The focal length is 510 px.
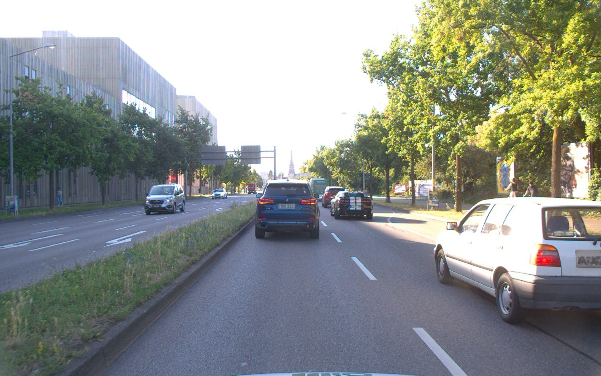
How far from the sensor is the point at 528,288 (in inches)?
217

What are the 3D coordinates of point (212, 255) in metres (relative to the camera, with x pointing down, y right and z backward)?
(1.37, -1.90, -10.33)

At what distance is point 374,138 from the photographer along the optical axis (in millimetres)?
49364

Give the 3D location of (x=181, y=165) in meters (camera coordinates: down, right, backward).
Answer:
(-2.80, -18.52, -75.29)

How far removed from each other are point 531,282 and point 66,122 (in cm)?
3580

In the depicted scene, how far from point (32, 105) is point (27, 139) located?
2.36 metres

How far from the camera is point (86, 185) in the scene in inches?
2321

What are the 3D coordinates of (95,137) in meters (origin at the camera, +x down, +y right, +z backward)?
(-3.26, -15.02, -36.11)

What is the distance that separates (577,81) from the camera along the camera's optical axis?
13.4 metres

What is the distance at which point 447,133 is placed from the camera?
81.6 feet

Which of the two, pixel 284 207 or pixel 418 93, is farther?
pixel 418 93

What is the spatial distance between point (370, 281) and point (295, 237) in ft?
24.0

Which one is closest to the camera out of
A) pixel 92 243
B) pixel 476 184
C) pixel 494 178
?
pixel 92 243

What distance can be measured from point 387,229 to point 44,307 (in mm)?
14923

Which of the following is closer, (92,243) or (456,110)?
(92,243)

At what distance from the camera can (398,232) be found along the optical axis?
57.6 feet

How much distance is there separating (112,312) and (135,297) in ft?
2.18

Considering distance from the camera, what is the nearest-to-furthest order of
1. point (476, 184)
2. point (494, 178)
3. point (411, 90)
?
point (411, 90), point (494, 178), point (476, 184)

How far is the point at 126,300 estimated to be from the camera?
5701mm

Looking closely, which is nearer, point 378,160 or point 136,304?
point 136,304

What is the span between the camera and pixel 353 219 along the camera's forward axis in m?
25.1

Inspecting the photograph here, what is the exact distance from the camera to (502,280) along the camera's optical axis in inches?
240

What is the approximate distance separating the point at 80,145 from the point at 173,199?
1075cm
